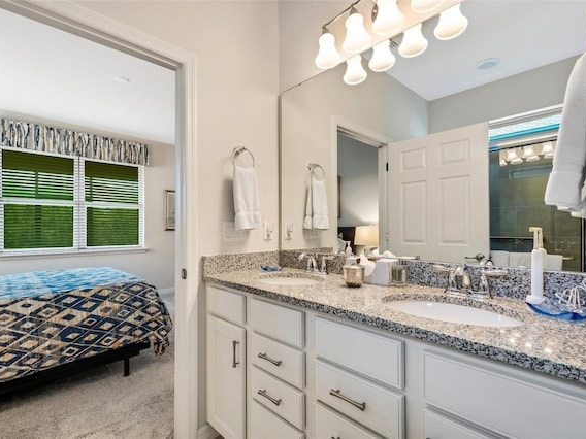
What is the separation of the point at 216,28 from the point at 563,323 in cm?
205

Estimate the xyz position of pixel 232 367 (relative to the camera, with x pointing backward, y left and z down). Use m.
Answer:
(-1.48, 0.29, 0.72)

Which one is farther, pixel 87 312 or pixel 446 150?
pixel 87 312

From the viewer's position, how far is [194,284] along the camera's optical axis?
5.37 ft

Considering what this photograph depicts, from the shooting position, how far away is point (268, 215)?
2022 mm

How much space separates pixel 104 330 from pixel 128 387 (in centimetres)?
45

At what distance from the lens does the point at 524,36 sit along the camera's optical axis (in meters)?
1.18

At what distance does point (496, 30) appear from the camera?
1247 millimetres

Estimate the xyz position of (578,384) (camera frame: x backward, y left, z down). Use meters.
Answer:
(-0.59, -0.55, 0.32)

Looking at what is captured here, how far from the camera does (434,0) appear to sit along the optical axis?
1330 mm

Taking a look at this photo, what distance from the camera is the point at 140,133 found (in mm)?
4476

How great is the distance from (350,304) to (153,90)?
10.0 ft

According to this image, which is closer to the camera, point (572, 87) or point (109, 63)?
point (572, 87)

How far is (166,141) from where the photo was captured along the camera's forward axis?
4.90 m

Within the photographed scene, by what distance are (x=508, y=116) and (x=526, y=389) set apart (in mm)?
1004

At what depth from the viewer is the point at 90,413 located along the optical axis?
1895 mm

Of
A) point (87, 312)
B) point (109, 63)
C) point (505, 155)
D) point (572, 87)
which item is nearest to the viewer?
point (572, 87)

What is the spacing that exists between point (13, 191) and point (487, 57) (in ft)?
16.0

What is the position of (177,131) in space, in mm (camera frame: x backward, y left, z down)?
(-1655, 623, -478)

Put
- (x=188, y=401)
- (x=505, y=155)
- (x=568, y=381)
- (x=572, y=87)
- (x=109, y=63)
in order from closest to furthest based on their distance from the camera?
(x=568, y=381) < (x=572, y=87) < (x=505, y=155) < (x=188, y=401) < (x=109, y=63)

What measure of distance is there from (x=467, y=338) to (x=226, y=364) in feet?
3.87

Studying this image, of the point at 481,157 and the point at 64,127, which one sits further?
the point at 64,127

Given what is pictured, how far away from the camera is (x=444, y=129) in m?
1.37
